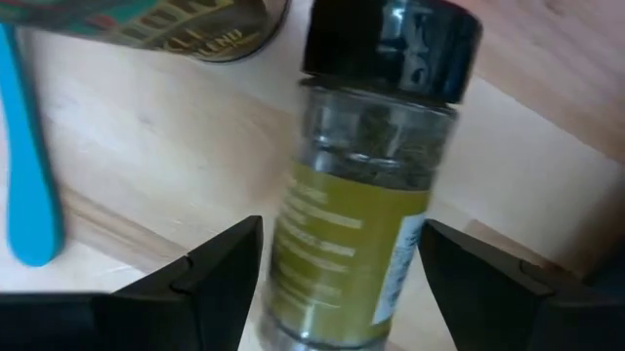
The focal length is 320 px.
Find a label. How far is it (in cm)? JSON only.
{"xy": [348, 222], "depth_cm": 8.0}
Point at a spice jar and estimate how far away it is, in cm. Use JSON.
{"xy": [392, 48], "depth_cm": 7.0}
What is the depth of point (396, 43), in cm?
7.0
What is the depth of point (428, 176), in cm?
8.6
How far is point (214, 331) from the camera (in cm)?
6.8
